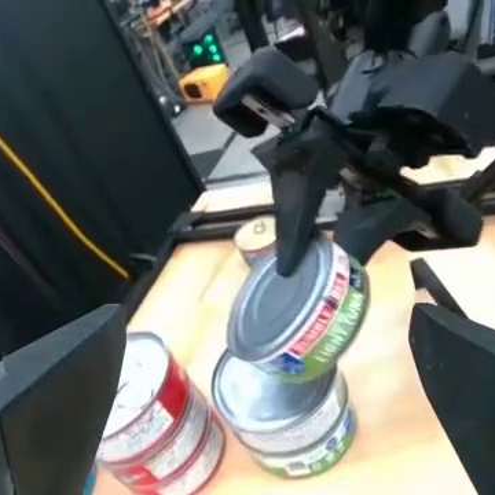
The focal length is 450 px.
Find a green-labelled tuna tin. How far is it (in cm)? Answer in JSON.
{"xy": [297, 311], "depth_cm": 23.2}
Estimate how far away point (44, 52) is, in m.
1.563
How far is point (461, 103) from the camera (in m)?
0.222
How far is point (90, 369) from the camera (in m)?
0.086
